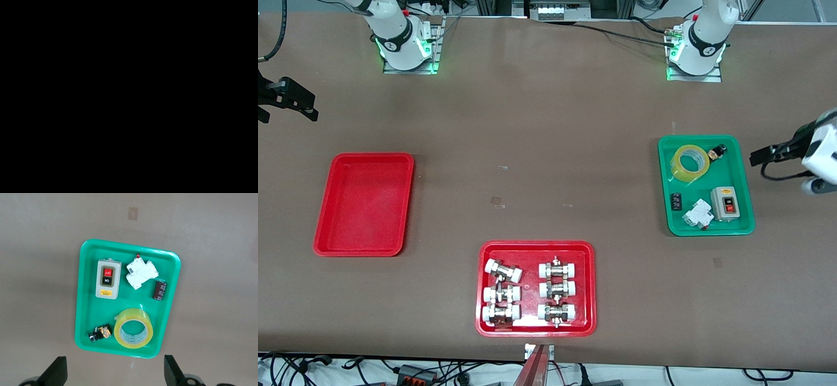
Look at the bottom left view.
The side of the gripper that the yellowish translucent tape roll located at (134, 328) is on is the right.
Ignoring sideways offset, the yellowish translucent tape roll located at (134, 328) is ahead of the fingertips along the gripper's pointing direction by 0.35m.
